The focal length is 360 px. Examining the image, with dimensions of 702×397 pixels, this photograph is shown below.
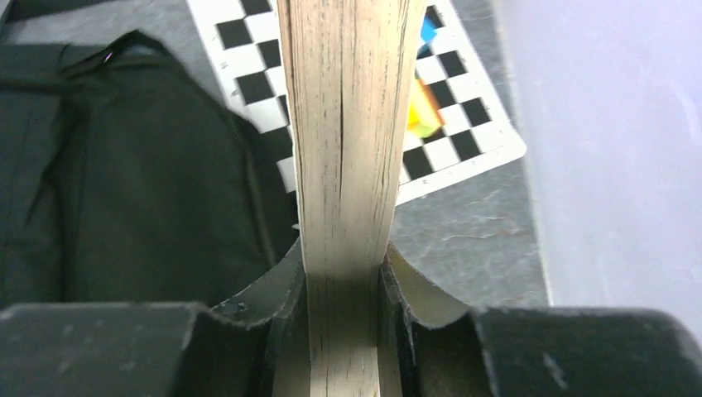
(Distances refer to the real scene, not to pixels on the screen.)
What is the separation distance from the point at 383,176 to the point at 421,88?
36.6cm

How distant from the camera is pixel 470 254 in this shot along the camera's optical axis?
422mm

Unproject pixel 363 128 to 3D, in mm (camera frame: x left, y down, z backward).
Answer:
(-3, -16, -82)

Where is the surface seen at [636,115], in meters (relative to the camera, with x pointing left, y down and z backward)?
(-0.296, -0.087, -0.365)

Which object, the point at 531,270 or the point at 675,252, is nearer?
the point at 675,252

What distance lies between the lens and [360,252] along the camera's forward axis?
9.9 cm

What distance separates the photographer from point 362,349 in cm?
11.3

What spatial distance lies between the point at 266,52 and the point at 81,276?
11.80 inches

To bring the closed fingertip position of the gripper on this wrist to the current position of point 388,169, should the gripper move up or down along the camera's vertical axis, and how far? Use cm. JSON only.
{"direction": "up", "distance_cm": 2.4}

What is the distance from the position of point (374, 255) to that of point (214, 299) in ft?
0.800

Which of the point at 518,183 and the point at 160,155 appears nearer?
the point at 160,155

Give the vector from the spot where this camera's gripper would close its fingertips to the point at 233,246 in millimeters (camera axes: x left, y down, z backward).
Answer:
(98, 23, -156)

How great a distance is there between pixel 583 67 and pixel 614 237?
20.3 cm

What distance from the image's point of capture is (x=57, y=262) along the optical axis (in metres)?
0.277

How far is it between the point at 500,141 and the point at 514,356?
48.2 cm

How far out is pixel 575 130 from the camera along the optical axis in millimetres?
434

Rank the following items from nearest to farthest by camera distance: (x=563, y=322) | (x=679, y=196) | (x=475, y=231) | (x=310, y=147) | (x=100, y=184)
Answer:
(x=563, y=322)
(x=310, y=147)
(x=100, y=184)
(x=679, y=196)
(x=475, y=231)

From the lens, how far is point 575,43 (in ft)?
1.416

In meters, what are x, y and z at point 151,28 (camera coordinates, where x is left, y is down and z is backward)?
(0.225, -0.194, -0.402)

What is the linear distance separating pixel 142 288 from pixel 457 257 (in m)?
0.321

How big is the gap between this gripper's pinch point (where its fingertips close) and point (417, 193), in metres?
0.288

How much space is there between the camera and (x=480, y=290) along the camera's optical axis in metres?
0.414

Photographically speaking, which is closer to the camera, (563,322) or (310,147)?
(563,322)

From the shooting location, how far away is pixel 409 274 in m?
0.099

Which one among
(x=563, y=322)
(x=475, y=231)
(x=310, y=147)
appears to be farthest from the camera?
(x=475, y=231)

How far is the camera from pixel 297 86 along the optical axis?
76 mm

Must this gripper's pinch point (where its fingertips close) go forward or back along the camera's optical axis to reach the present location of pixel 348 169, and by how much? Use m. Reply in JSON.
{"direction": "back", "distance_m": 0.063}
